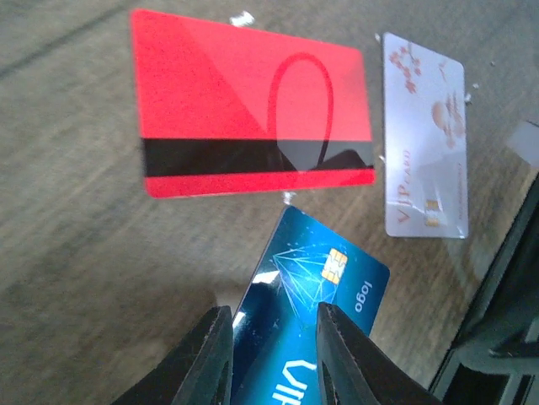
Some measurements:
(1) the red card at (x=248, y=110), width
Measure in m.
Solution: The red card at (x=248, y=110) has a width of 0.054 m.
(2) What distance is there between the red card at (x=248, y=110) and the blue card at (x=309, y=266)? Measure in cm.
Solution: The vector from the red card at (x=248, y=110) to the blue card at (x=309, y=266) has a length of 5.6 cm.
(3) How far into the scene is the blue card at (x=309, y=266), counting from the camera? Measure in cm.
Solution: The distance from the camera to the blue card at (x=309, y=266) is 11.3 cm.
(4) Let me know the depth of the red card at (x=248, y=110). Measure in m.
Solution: The camera is separated from the red card at (x=248, y=110) by 0.107 m.
